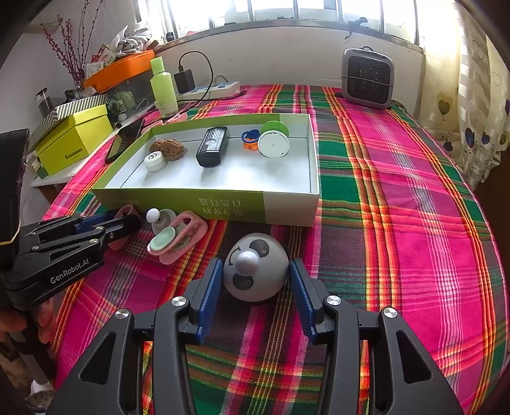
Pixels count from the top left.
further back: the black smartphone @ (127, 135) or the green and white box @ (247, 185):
The black smartphone.
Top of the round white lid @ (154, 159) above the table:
2 cm.
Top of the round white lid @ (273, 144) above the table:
3 cm.
